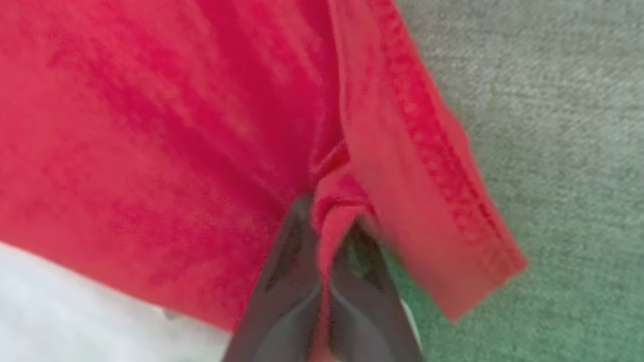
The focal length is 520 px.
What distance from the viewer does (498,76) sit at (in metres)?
0.095

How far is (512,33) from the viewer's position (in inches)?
3.66

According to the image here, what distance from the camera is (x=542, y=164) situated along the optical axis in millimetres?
94

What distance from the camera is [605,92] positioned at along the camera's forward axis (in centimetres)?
9.0

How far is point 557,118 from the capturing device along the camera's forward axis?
0.305ft

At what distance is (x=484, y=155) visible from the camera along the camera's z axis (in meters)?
0.096
